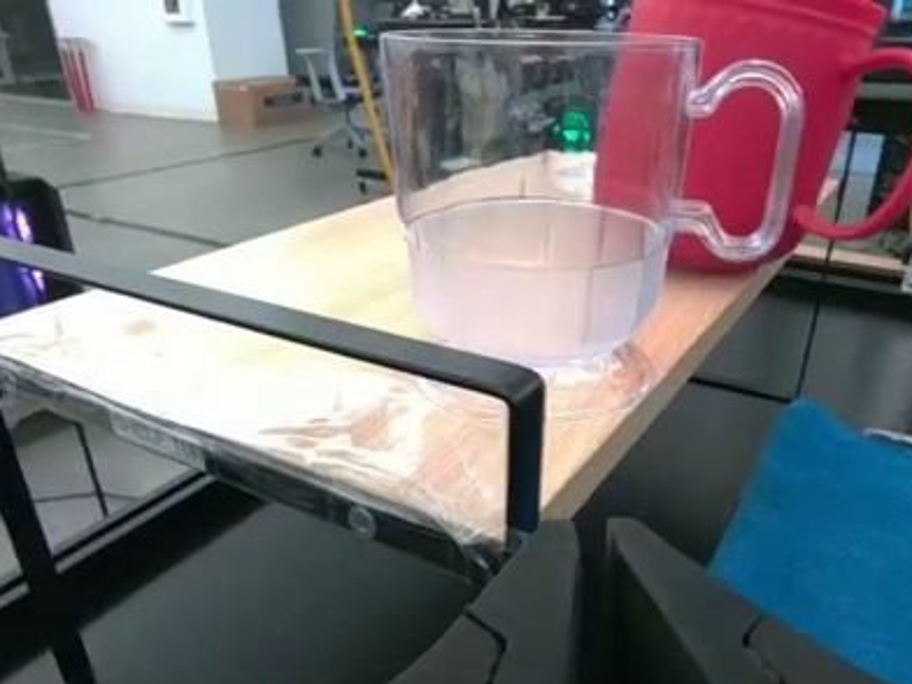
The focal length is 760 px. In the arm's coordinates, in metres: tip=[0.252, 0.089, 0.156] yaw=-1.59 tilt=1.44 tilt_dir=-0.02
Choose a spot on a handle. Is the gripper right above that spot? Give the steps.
Handle: pixel (754, 73)
Going straight down, the gripper lands: below the image
Error right in the image ≈ 0.040 m
Error up in the image ≈ 0.098 m
Image right, in the arm's axes = (cos(yaw), sin(yaw)) = (cos(-1.59), sin(-1.59)) = (-0.019, -1.000)
Image up, in the arm's axes = (-sin(yaw), cos(yaw)) = (1.000, -0.019)
Move = error right * image right + error up * image up = 0.040 * (-0.019, -1.000) + 0.098 * (1.000, -0.019) = (0.097, -0.042) m
New position = tip + move = (0.252, 0.089) + (0.097, -0.042) = (0.349, 0.047) m
Distance to move = sqrt(0.097^2 + (-0.042)^2) = 0.106 m
Lined up (within 0.02 m)? 0.106 >= 0.02, so no
